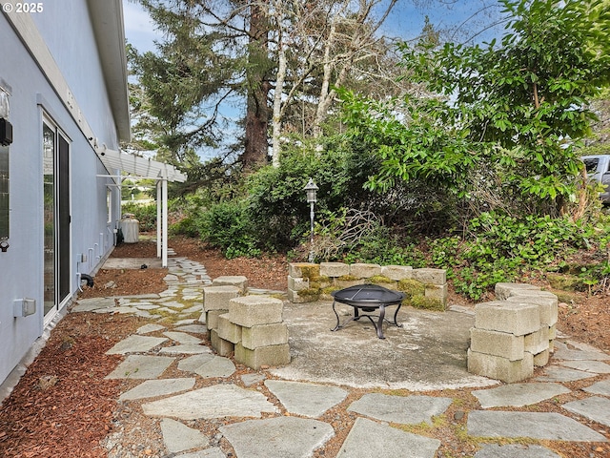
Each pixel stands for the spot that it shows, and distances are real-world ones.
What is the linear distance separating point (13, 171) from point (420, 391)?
333 cm

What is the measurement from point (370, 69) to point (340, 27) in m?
1.53

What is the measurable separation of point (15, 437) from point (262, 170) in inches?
317

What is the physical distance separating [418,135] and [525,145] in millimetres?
1564

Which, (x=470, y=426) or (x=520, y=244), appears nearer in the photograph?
(x=470, y=426)

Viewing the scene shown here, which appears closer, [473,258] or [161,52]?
[473,258]

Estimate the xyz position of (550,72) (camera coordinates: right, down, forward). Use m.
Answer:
(3.56, -2.28, 5.69)

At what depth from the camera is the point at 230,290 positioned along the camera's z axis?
375cm

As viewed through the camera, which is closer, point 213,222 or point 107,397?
point 107,397

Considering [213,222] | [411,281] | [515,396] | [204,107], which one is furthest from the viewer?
[204,107]

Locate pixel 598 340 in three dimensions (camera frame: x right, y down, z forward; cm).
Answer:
(298, 113, 399)

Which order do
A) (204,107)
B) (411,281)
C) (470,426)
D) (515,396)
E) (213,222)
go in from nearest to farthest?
(470,426), (515,396), (411,281), (213,222), (204,107)

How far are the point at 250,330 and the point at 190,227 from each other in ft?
46.4

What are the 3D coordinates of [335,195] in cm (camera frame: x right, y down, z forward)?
(64, -69, 804)

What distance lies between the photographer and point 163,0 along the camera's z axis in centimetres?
1195

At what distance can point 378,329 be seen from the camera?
3934 mm

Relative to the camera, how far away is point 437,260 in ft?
21.1

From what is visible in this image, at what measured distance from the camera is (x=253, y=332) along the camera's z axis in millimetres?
3080

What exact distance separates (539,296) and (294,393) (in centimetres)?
257

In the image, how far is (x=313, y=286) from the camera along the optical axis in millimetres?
5773

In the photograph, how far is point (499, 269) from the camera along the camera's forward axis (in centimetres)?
560

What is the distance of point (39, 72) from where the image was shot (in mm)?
3623

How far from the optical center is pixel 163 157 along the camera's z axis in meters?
20.8
